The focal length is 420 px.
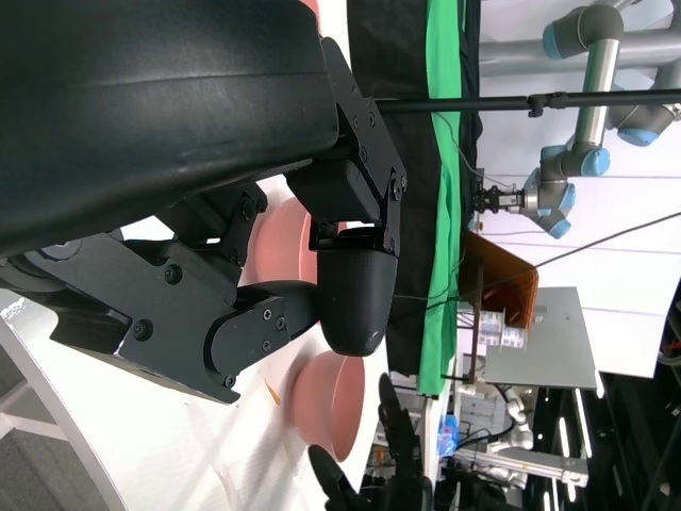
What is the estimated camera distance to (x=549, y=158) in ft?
4.329

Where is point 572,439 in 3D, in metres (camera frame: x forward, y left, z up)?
(4.465, -2.423, -1.960)

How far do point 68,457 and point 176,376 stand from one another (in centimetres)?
109.5

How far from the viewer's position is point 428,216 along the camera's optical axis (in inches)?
37.20

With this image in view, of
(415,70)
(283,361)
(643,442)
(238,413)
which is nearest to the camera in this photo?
(238,413)

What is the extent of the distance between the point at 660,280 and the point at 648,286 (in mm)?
59

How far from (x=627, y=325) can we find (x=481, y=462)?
115.5 centimetres

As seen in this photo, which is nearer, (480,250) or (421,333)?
(421,333)

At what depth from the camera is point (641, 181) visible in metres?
1.910

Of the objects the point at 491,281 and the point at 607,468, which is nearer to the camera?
the point at 491,281

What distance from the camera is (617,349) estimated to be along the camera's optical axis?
232.3 cm

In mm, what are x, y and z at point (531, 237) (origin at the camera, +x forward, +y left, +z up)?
(2108, -929, 90)

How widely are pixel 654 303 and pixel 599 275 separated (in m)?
0.320

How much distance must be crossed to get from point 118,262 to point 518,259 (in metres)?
1.219

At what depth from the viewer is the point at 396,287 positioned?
1.023m

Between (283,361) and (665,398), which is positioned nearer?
(283,361)

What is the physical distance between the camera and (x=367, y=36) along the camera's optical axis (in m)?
0.796

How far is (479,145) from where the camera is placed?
1.946 meters

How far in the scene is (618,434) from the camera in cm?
433.4

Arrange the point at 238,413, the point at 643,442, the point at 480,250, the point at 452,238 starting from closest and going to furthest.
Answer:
the point at 238,413 → the point at 452,238 → the point at 480,250 → the point at 643,442

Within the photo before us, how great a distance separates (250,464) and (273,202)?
24.3 cm

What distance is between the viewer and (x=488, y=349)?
152.9 centimetres

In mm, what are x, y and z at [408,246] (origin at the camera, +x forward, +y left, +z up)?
(977, -143, 22)
